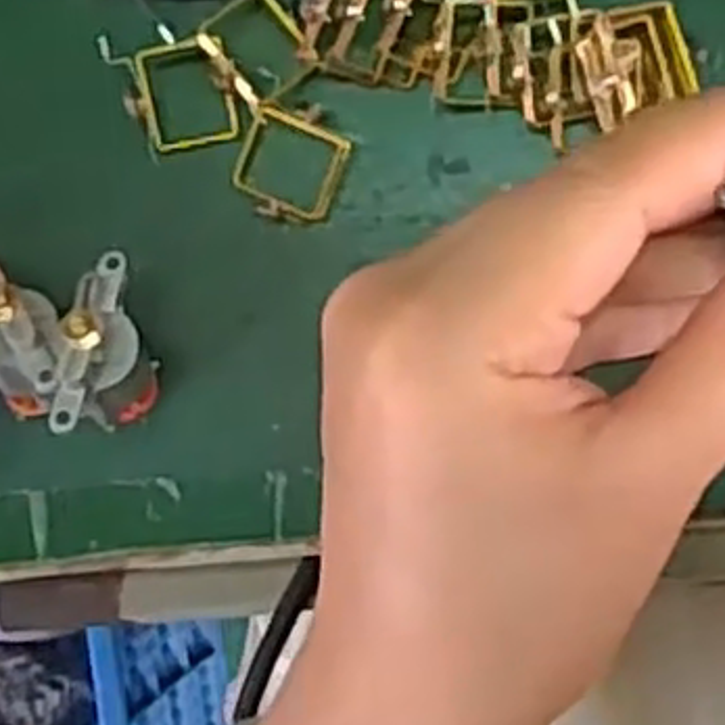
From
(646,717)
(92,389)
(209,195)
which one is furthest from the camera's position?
(646,717)

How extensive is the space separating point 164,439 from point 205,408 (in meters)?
0.011

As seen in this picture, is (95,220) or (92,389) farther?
(95,220)

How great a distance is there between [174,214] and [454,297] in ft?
0.310

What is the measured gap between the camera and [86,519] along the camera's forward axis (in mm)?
282

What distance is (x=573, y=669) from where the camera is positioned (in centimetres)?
22.4

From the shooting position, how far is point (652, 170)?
0.209 metres

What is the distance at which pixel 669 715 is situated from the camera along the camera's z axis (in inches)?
17.12

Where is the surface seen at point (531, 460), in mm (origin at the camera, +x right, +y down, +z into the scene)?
(26, 15, 212)

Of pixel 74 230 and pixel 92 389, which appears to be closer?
pixel 92 389

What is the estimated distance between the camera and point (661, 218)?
0.212 meters

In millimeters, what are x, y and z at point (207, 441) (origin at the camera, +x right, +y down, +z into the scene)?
(-31, 16, 280)

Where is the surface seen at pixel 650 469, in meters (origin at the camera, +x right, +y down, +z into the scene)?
(0.046, 0.017, 0.220)

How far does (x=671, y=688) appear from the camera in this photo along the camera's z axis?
0.447 meters

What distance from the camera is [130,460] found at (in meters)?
0.280

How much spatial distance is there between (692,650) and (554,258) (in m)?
0.292

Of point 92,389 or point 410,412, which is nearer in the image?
point 410,412

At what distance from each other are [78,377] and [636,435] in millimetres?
100

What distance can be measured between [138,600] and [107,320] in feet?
0.315

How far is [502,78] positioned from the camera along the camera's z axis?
262mm

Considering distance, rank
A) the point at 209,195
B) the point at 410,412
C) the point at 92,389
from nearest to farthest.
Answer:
1. the point at 410,412
2. the point at 92,389
3. the point at 209,195

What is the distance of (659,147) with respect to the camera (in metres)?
0.210

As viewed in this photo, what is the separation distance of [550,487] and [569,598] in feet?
0.064
